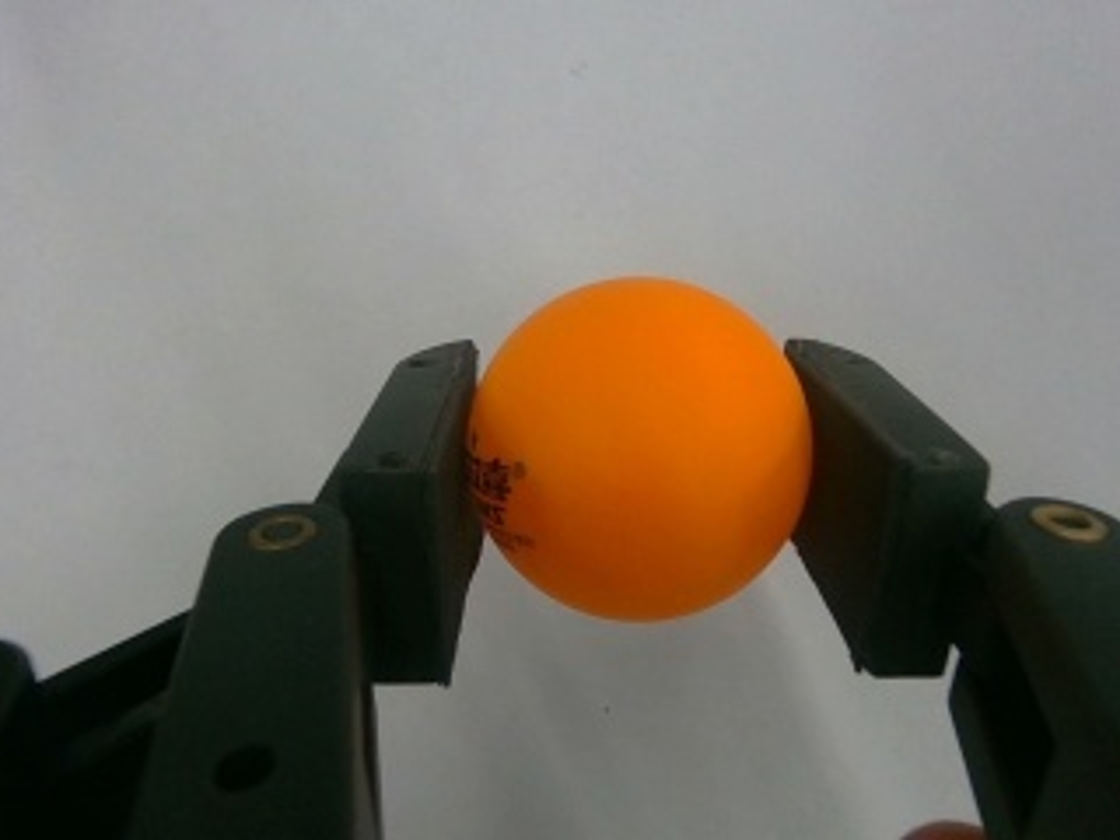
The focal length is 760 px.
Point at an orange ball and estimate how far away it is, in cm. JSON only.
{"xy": [642, 411], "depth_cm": 8.4}
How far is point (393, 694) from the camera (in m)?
0.157
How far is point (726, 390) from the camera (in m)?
0.086
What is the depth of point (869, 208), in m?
0.161
